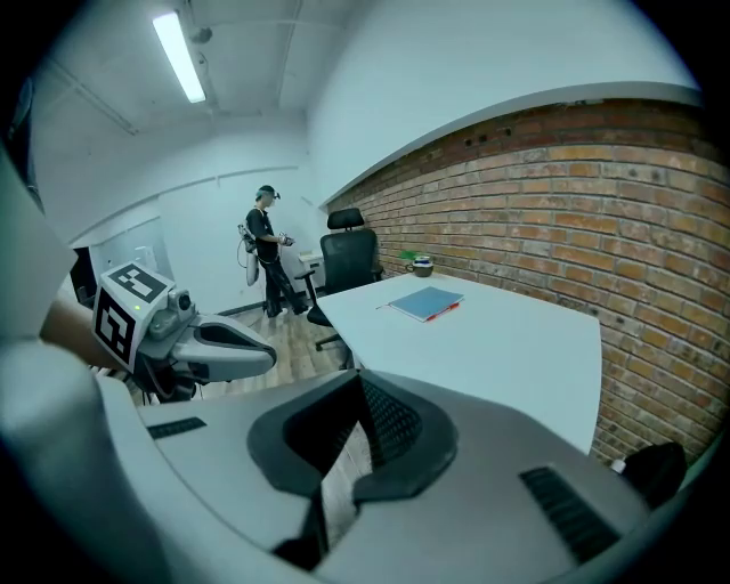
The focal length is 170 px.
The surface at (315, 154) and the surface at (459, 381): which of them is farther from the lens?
The surface at (315, 154)
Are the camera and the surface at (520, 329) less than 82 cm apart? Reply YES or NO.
YES
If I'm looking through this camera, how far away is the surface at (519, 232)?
About 53.4 cm
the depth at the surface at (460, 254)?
About 82.7 cm
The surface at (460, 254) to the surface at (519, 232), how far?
About 32.0 cm
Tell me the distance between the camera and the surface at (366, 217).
About 160.8 cm
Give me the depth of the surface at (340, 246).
About 156.6 cm
